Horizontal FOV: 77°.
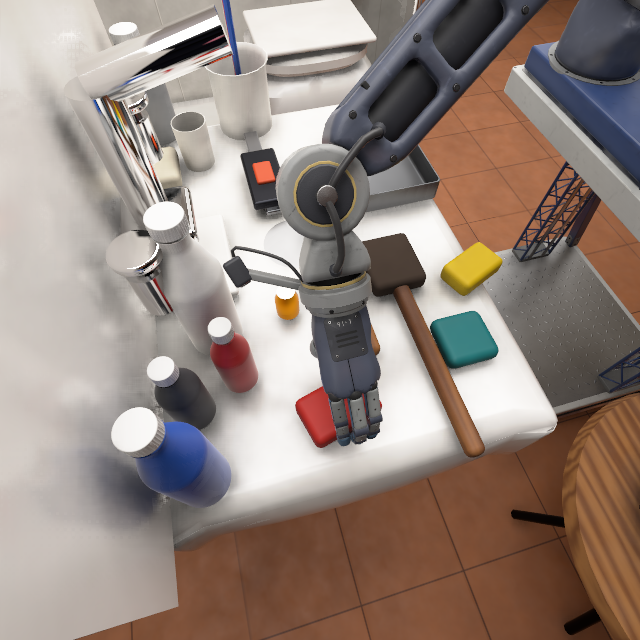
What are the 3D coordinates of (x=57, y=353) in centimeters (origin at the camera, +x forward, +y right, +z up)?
(28.3, -18.3, -2.3)

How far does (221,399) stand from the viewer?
1.641ft

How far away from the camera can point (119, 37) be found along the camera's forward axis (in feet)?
1.99

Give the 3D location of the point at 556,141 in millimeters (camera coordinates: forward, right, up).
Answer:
(718, 420, 317)

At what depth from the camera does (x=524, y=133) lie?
2.13 m

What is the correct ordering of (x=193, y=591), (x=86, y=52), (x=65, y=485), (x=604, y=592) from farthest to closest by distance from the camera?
(x=193, y=591), (x=604, y=592), (x=86, y=52), (x=65, y=485)

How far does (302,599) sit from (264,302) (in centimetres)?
94.2

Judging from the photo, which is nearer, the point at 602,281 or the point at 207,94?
the point at 602,281

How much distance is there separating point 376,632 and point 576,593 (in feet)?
1.83

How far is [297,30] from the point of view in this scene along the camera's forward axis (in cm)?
156.4

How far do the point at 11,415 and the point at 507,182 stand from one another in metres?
2.14

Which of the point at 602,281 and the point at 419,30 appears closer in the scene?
the point at 419,30

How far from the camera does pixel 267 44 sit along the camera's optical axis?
1.51 meters

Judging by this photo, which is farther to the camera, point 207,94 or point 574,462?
point 207,94

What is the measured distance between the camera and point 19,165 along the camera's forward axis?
0.29 meters

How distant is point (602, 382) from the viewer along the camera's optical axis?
1213mm

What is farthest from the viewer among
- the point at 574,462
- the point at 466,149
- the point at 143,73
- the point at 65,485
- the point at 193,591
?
the point at 466,149

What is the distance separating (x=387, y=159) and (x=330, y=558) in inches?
45.64

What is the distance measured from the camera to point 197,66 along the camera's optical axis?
14.59 inches

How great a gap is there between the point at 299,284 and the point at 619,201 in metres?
0.57

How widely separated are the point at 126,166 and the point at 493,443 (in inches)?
20.75

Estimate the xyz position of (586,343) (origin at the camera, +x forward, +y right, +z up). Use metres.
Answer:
(1.289, 0.850, -0.075)

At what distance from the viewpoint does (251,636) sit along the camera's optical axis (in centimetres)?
105.6
